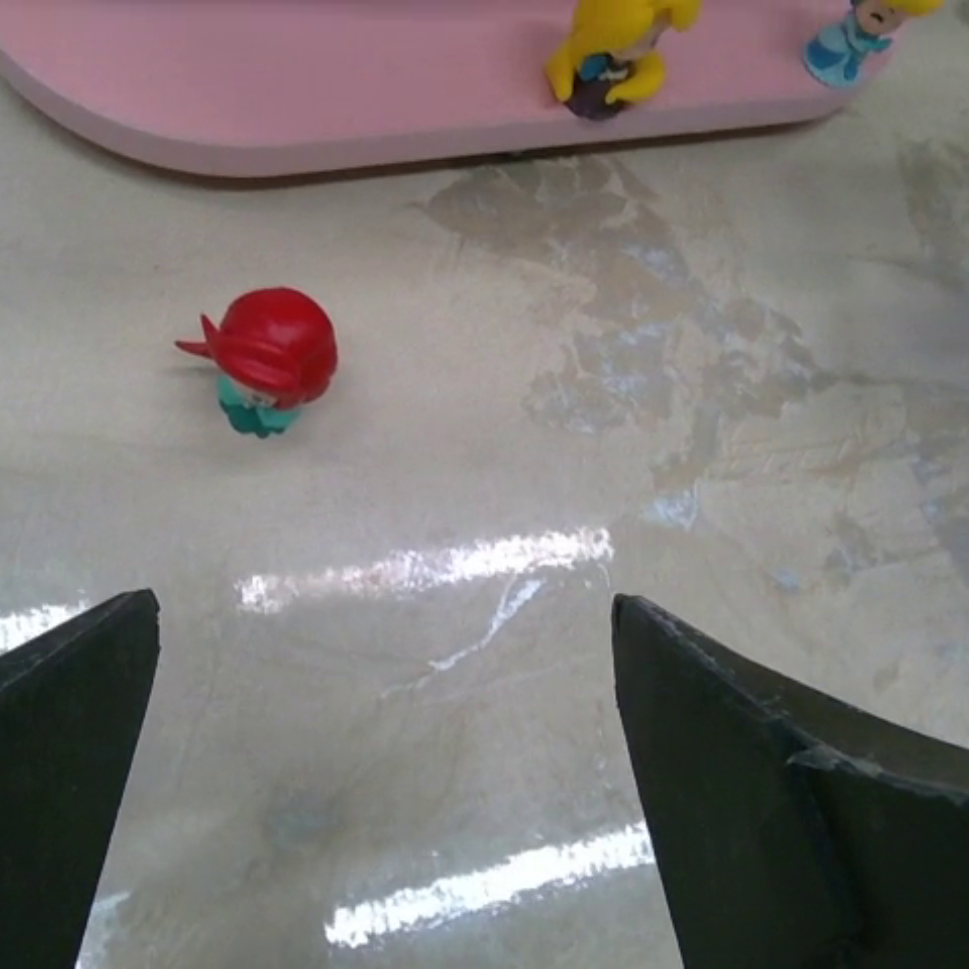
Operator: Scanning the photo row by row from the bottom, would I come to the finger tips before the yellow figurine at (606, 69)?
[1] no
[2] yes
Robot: [2] yes
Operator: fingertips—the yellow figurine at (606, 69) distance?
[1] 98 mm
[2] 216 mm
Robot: [2] 216 mm
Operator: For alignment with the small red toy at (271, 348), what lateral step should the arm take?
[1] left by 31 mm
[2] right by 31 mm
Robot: [1] left by 31 mm
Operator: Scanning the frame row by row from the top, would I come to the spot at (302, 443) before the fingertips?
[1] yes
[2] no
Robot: [1] yes
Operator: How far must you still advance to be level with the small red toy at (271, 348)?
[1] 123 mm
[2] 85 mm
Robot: [2] 85 mm
